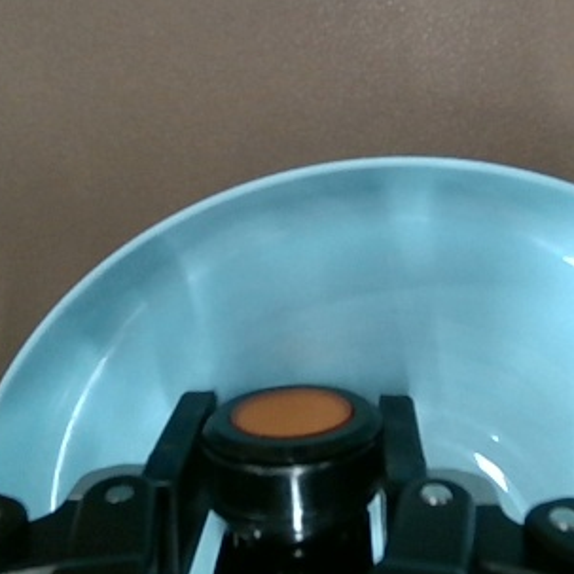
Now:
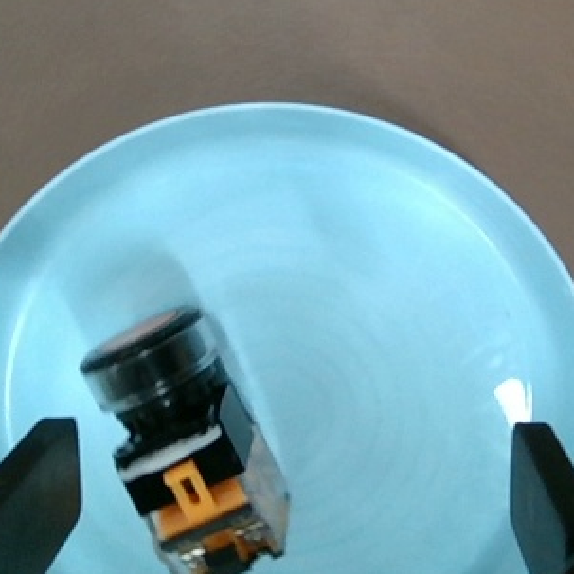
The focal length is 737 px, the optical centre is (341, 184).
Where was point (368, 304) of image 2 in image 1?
[571, 476]
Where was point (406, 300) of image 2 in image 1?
out of view
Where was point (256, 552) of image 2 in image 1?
out of view
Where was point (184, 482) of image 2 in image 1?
out of view
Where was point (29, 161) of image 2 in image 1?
[214, 126]
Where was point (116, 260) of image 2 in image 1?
[278, 298]
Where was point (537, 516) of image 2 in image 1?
on the gripper
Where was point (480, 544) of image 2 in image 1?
out of view
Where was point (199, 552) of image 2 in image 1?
out of view
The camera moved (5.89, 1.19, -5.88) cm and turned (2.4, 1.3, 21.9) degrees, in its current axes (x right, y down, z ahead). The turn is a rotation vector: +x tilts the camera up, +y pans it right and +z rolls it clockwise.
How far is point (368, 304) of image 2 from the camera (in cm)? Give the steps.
In image 1: (571, 476)
Lens distortion: small
Without the rotation = (571, 476) rotated by (-2.4, -1.3, -21.9) degrees = (655, 404)
Parallax in x = 655 − 368 = 287 px
Pixels from centre = 655 − 341 = 314 px
Depth = (focal length × move right − pixels from centre × move ahead) ÷ parallax = (737 × 5.89 − 314 × (-5.88)) ÷ 287 = (4340.93 − (-1846.32)) ÷ 287 = 6187.25 ÷ 287 = 21.6 cm
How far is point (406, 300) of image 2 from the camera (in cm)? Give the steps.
In image 1: out of view, so can't triangulate
Depth by eye ≈ 21.4 cm
